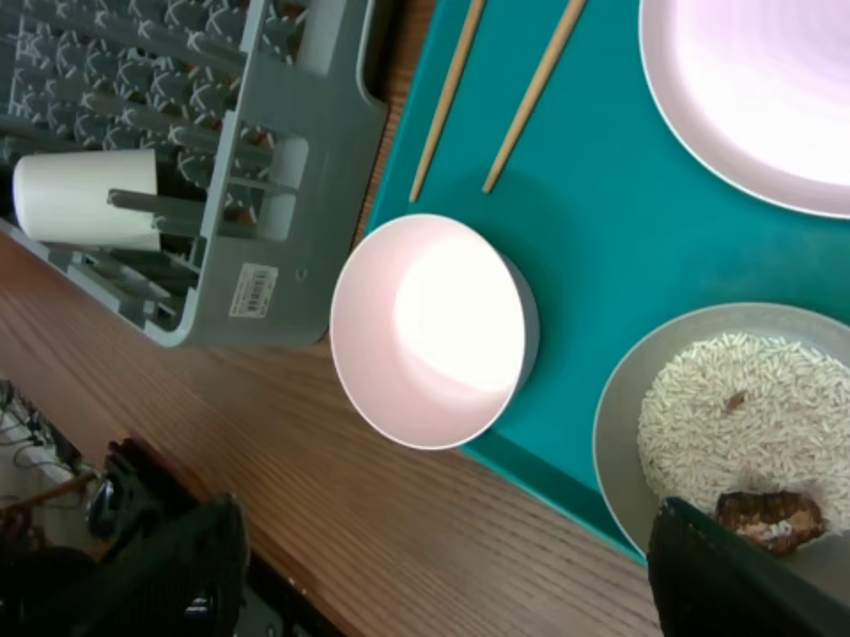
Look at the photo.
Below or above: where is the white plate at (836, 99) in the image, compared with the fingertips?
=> Above
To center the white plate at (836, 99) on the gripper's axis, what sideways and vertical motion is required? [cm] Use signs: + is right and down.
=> (16, -5)
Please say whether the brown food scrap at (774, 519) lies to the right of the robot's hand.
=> Yes
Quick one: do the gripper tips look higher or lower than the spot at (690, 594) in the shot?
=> Higher
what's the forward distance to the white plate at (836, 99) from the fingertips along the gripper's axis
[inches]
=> 7
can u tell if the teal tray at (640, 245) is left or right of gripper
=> right
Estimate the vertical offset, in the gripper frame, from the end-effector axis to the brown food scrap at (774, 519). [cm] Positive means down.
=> 10
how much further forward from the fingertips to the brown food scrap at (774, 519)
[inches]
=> 4
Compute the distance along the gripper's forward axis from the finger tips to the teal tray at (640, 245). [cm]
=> 20
